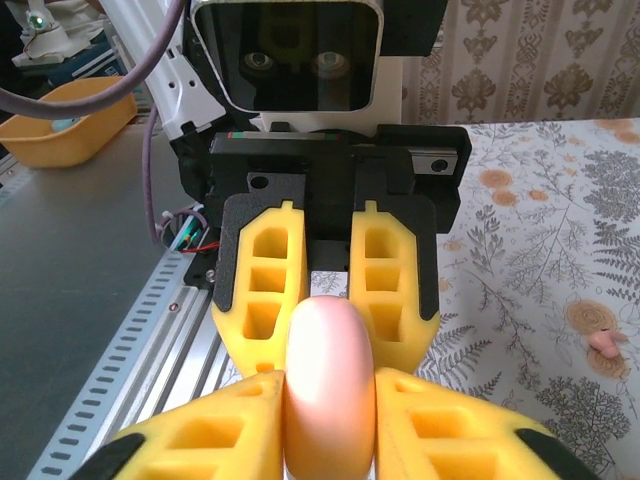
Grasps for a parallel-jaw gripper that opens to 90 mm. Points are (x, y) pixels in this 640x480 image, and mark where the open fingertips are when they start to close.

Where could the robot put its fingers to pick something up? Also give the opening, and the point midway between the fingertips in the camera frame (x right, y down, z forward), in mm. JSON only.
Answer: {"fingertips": [[587, 325], [631, 367]], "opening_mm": 42, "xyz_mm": [235, 87, 318]}

